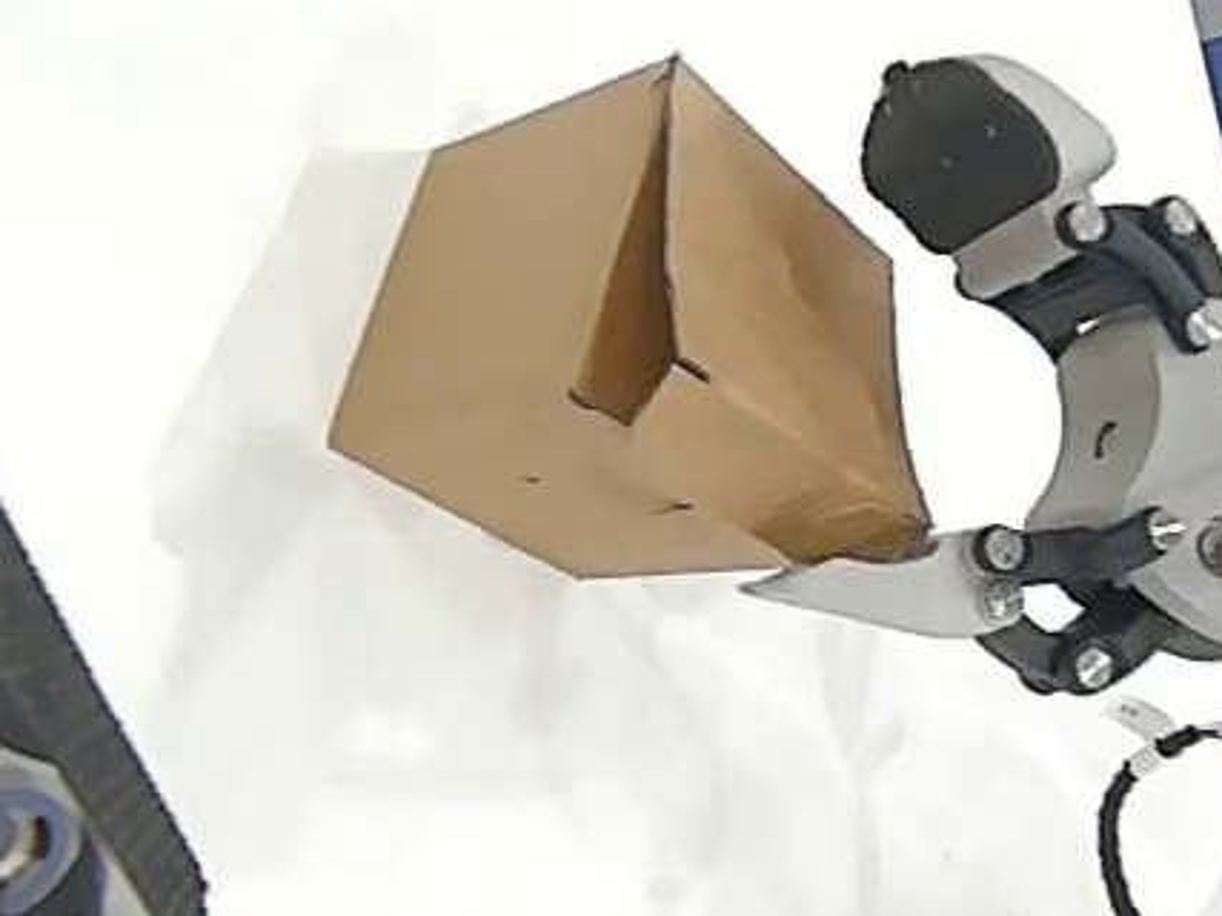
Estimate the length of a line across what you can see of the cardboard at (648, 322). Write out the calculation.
Real size ≈ 11.7 cm
Edge pixels: (358, 354), (890, 296)
Size in pixels = √((890 - 358)² + (354 - 296)²) = 535 px
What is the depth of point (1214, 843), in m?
0.640
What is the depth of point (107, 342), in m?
0.266
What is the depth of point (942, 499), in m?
0.488
